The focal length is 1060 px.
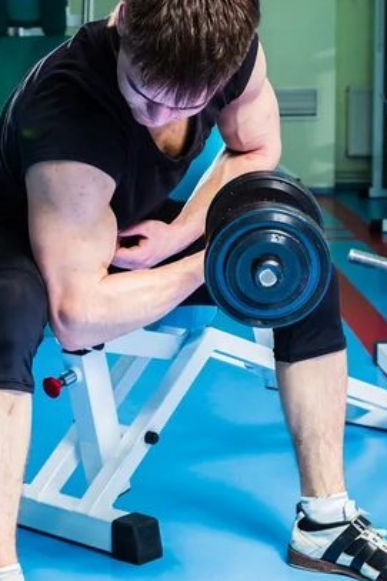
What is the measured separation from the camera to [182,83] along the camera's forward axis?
142 centimetres

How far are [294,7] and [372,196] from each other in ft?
4.93

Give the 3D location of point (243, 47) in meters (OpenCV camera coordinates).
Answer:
(0.07, -0.34, 1.47)

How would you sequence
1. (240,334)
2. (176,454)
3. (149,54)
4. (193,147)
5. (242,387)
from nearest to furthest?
1. (149,54)
2. (193,147)
3. (176,454)
4. (242,387)
5. (240,334)

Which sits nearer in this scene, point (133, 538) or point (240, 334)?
point (133, 538)

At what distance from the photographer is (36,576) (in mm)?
1902

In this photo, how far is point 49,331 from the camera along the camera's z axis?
381 cm

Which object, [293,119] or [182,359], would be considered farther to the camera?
[293,119]

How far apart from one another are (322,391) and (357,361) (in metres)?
1.50

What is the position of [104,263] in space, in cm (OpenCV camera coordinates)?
(-14, -4, 162)

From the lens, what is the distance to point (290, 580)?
189 cm

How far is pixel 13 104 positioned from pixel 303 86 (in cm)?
639

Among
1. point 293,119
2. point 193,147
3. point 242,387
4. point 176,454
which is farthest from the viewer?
point 293,119

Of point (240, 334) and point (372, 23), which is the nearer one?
point (240, 334)

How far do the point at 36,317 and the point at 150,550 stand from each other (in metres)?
0.58

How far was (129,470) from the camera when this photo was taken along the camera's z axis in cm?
205

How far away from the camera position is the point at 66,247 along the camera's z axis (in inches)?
62.0

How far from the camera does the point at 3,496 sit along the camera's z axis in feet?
5.23

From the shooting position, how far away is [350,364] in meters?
3.32

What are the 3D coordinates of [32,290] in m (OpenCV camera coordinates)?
(-0.25, 0.00, 1.63)

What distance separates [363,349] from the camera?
11.6 feet

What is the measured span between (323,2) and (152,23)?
6.68 m

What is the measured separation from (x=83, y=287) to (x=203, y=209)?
16.1 inches
